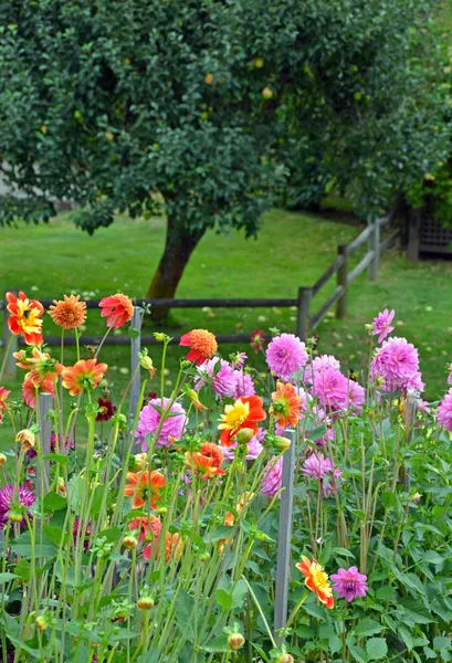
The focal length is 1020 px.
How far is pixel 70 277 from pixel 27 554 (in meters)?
11.5

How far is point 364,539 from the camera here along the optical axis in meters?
2.74

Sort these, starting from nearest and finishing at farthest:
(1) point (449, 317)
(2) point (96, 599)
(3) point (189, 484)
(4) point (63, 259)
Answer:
(2) point (96, 599), (3) point (189, 484), (1) point (449, 317), (4) point (63, 259)

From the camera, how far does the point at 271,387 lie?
14.4ft

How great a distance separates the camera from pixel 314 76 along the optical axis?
8953mm

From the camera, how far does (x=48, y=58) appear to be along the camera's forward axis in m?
8.27

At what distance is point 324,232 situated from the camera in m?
17.9

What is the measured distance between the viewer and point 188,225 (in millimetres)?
8547

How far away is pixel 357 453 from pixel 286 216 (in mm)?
16335

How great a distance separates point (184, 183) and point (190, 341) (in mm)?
6020

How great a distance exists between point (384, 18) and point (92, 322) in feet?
15.2

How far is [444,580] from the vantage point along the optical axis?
9.12 ft

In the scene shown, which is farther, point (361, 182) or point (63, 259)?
point (63, 259)

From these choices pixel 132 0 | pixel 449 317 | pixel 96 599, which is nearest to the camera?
pixel 96 599

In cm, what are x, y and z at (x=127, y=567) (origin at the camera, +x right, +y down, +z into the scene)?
(-24, 58, 251)

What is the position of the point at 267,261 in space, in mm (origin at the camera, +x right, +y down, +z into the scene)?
(649, -1084, 15797)

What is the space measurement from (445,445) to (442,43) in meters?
12.1

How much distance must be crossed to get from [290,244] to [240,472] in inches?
579

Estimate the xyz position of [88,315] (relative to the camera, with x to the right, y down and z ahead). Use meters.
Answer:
(-1.56, -0.18, 11.66)

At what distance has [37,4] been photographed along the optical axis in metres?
8.51

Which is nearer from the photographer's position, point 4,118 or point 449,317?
point 4,118

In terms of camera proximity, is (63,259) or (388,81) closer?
(388,81)

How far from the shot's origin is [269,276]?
14.6m
